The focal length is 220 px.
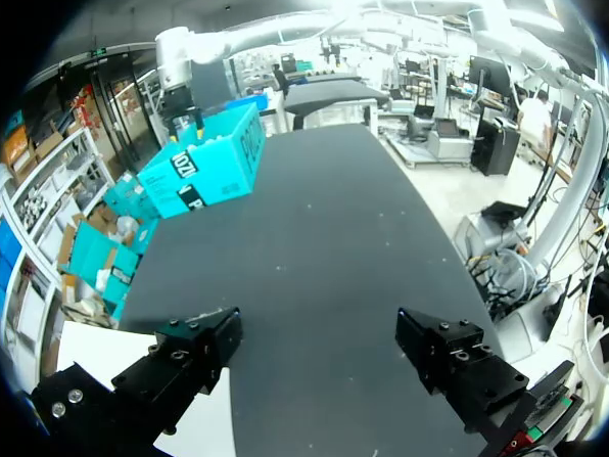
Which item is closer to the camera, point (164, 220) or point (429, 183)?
point (164, 220)

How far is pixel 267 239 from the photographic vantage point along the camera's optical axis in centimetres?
39.9

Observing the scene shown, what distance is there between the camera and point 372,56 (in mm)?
3483

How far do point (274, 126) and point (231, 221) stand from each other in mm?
1168

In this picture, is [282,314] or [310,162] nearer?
[282,314]

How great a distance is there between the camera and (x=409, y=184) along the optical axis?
1.462 feet

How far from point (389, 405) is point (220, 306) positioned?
0.284 metres

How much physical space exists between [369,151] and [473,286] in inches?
18.12

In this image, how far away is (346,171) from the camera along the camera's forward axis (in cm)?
51.9

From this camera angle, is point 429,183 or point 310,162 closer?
point 310,162

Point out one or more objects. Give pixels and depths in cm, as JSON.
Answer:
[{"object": "shoebox", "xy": [204, 160], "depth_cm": 43.2}]

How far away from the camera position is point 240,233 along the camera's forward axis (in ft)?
1.393

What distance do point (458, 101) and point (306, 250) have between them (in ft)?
15.722

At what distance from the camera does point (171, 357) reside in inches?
2.21

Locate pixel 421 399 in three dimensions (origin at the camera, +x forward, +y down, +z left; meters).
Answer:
(0.166, 0.200, -0.134)

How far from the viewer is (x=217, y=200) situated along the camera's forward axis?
1.682ft

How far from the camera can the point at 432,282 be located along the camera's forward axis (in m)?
0.273

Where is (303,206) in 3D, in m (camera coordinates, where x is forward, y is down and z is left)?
(0.449, -0.047, 0.001)
